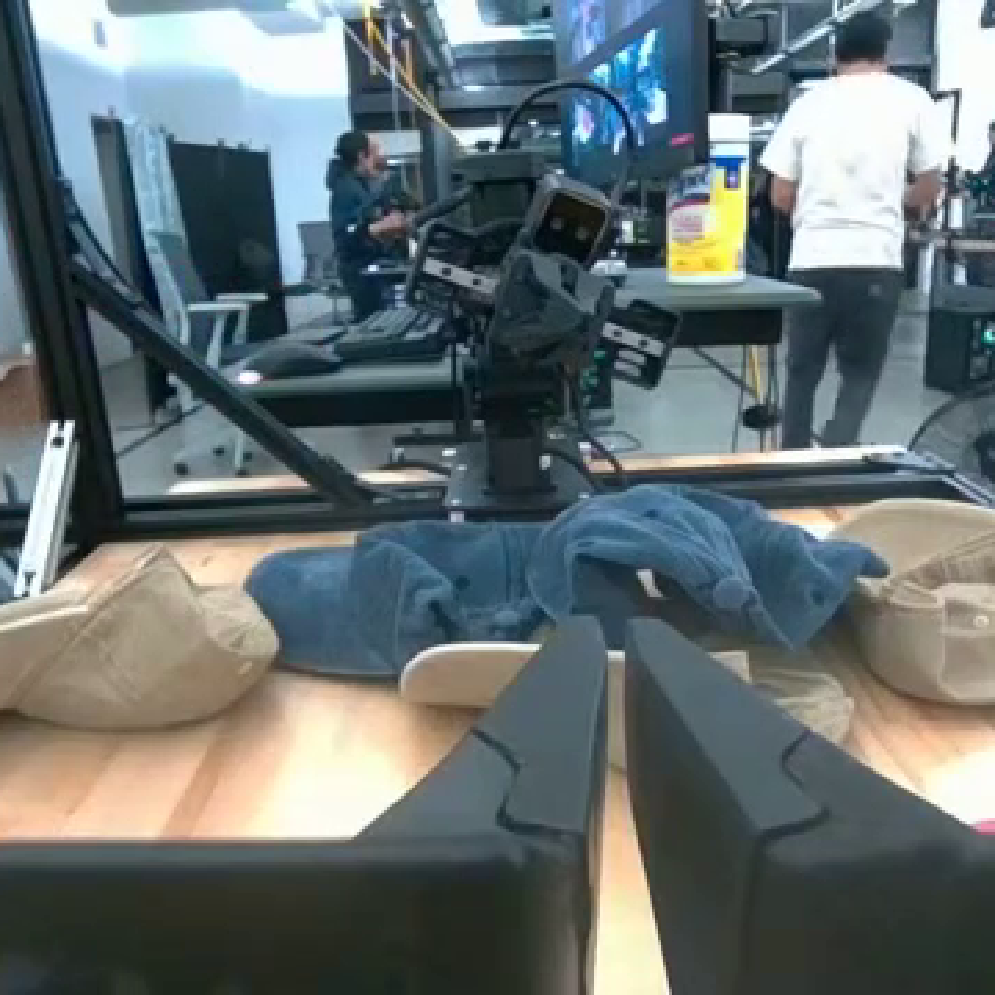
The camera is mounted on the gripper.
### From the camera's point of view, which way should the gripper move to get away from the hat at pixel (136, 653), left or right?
right

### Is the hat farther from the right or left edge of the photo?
right

